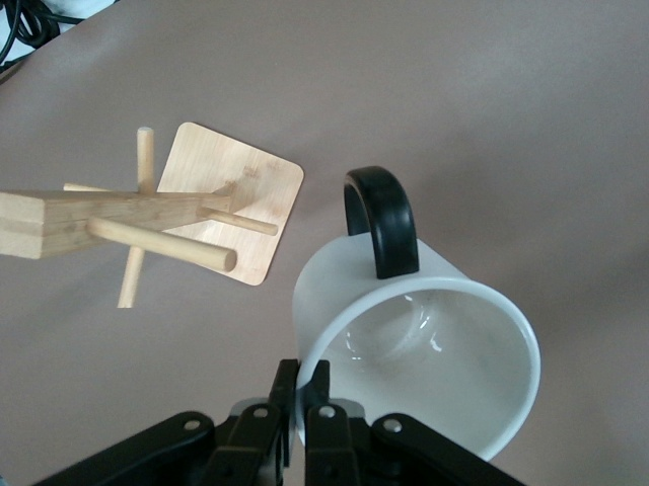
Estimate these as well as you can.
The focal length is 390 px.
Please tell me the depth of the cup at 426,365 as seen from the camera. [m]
0.21 metres

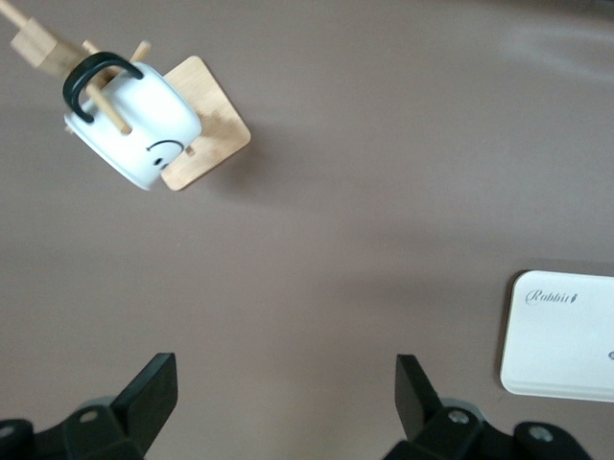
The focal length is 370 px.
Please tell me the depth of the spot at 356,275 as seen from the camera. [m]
0.63 metres

